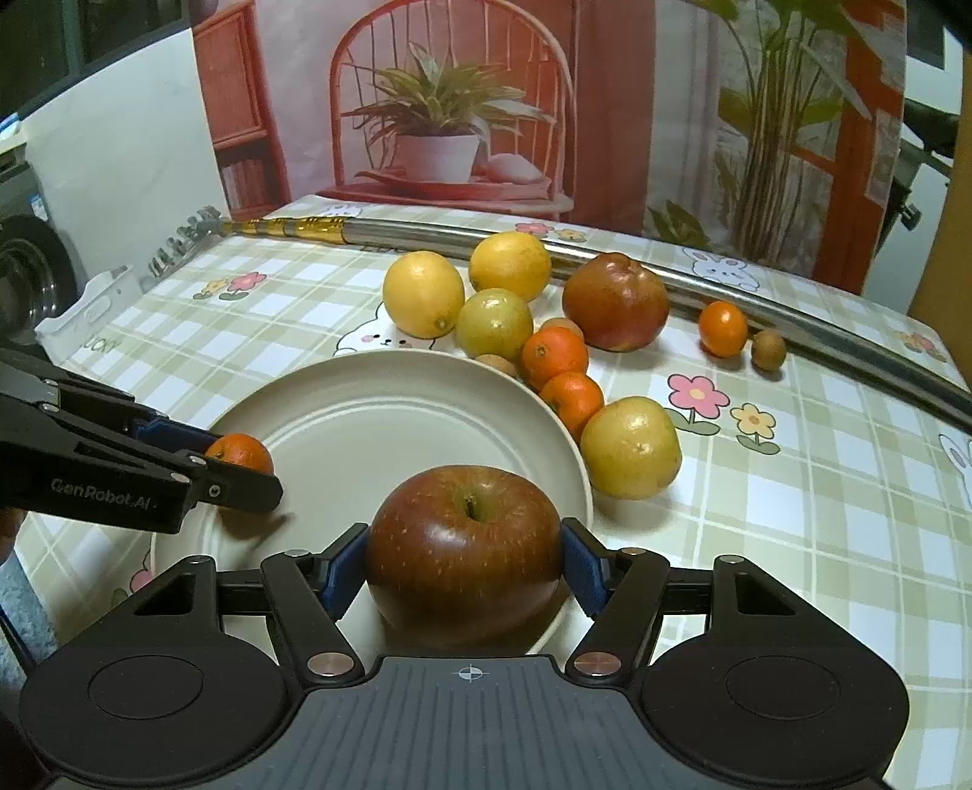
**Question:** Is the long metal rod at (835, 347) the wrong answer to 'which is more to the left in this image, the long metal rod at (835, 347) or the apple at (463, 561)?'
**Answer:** Yes

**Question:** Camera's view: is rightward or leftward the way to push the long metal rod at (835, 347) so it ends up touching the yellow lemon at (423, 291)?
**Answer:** Leftward

